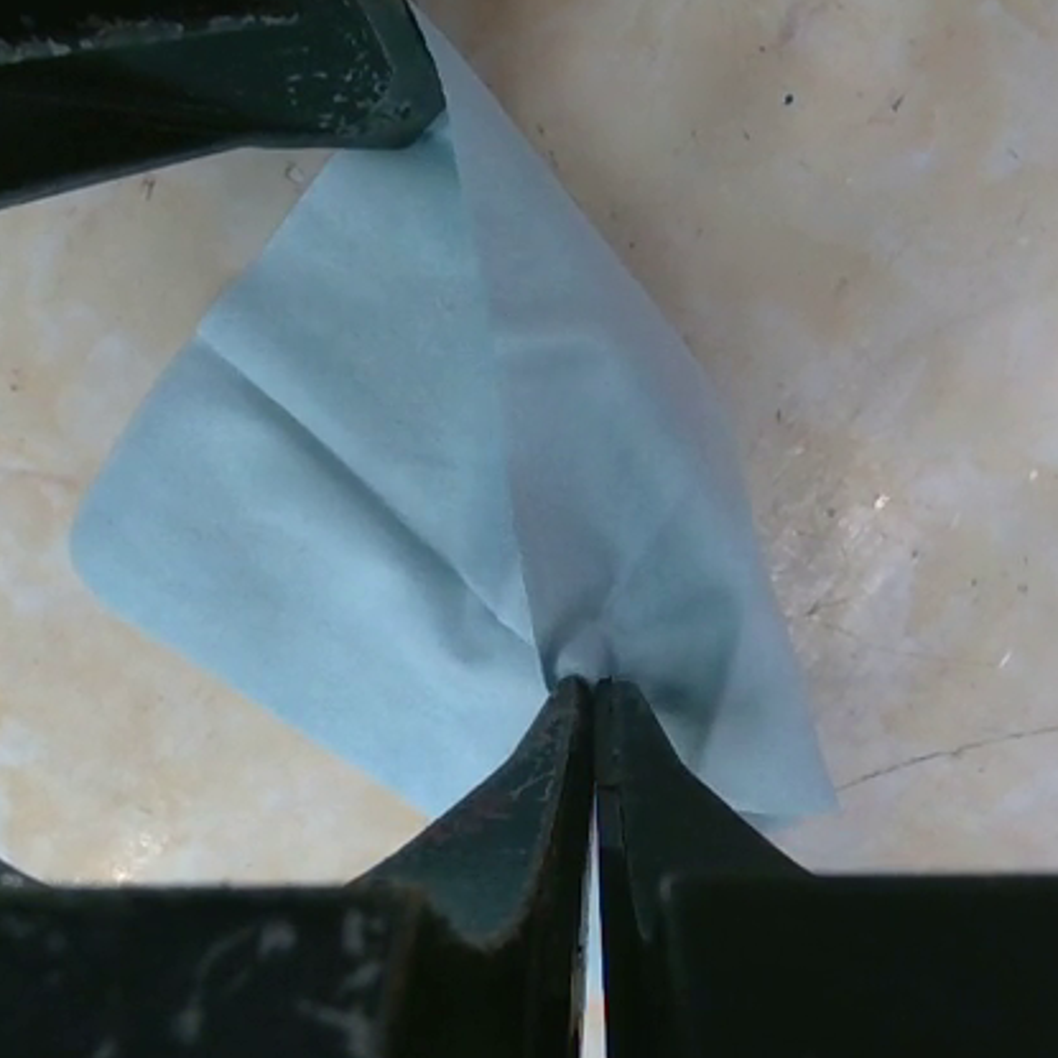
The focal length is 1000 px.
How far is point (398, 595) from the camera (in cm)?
16.9
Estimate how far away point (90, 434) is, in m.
0.16
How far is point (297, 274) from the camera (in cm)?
15.6
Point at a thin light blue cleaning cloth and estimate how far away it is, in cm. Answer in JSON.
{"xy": [429, 483], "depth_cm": 16.5}
